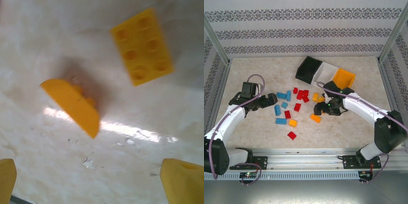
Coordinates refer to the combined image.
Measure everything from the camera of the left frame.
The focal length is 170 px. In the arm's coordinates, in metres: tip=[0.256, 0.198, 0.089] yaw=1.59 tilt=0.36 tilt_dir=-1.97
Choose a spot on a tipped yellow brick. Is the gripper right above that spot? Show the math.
Tipped yellow brick: at (72, 107)
Where the gripper would land: (114, 116)
Gap right in the image ~ -0.030 m
Gap up in the image ~ 0.018 m
Image right, in the arm's axes = (cos(yaw), sin(yaw)) = (cos(1.59), sin(1.59)) = (-0.019, 1.000)
Image up, in the arm's axes = (-sin(yaw), cos(yaw)) = (-1.000, -0.019)
Move = gap right * image right + gap up * image up = -0.030 * (-0.019, 1.000) + 0.018 * (-1.000, -0.019) = (-0.017, -0.030) m
Target = tip + move = (0.256, 0.198) + (-0.017, -0.030) = (0.239, 0.168) m
Distance to move = sqrt((-0.017)**2 + (-0.030)**2) = 0.034 m
Lined up (within 0.02 m)? 0.034 >= 0.02, so no
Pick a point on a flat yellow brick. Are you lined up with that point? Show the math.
Flat yellow brick: at (142, 46)
Where the gripper would land: (114, 116)
Gap right in the image ~ 0.022 m
Gap up in the image ~ 0.066 m
Image right, in the arm's axes = (cos(yaw), sin(yaw)) = (cos(1.59), sin(1.59)) = (-0.019, 1.000)
Image up, in the arm's axes = (-sin(yaw), cos(yaw)) = (-1.000, -0.019)
Move = gap right * image right + gap up * image up = 0.022 * (-0.019, 1.000) + 0.066 * (-1.000, -0.019) = (-0.066, 0.021) m
Target = tip + move = (0.256, 0.198) + (-0.066, 0.021) = (0.190, 0.219) m
Distance to move = sqrt((-0.066)**2 + 0.021**2) = 0.069 m
Lined up (within 0.02 m)? 0.069 >= 0.02, so no
